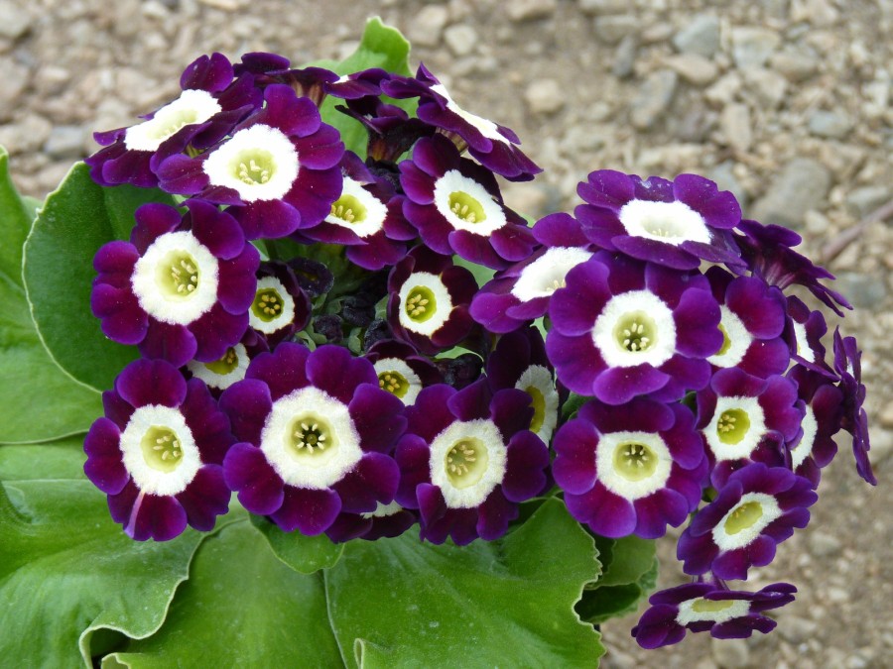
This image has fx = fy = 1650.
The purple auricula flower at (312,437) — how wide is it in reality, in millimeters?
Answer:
24 mm.
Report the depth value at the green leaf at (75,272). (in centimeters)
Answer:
24.2 cm.
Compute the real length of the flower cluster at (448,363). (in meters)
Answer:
0.104 m.
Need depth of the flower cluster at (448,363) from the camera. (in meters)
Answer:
0.231 m.
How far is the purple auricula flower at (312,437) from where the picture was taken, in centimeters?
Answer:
21.7 cm.
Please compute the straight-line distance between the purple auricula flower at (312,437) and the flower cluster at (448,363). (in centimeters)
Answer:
2.4 cm.
